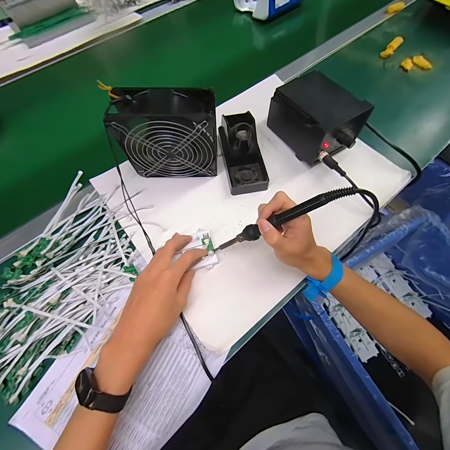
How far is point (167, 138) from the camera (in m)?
0.347
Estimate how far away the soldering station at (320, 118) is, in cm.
43.0
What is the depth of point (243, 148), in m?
0.380
